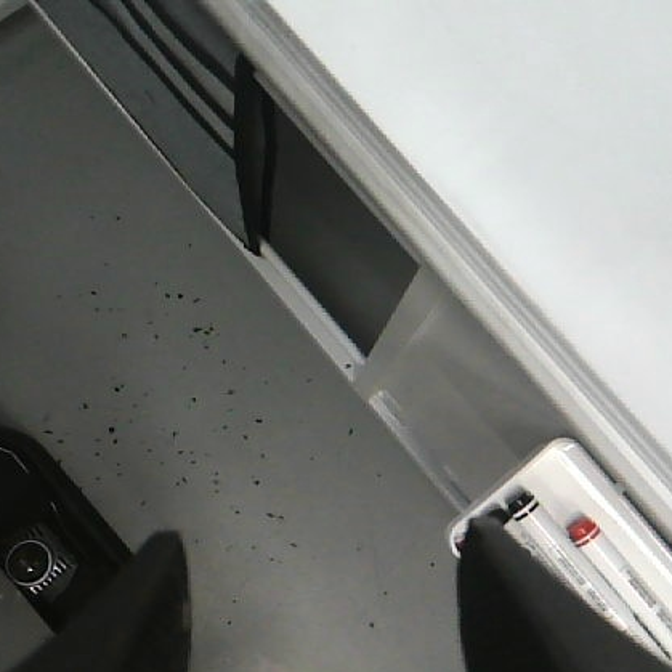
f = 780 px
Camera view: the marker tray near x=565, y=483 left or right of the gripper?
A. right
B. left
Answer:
A.
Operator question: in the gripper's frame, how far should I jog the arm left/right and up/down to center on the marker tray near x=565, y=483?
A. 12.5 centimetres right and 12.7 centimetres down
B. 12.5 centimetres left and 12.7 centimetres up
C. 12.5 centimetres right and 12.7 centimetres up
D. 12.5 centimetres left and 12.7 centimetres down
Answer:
A.
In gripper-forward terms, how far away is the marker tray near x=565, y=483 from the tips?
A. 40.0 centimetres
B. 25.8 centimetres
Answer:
B.
